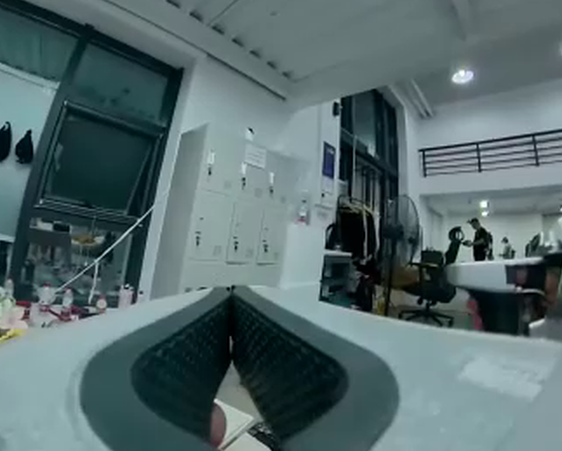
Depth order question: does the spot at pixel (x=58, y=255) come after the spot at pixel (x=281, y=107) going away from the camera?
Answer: No
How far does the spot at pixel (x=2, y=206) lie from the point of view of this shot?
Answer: Approx. 125cm
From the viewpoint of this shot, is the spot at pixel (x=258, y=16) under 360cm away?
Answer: Yes
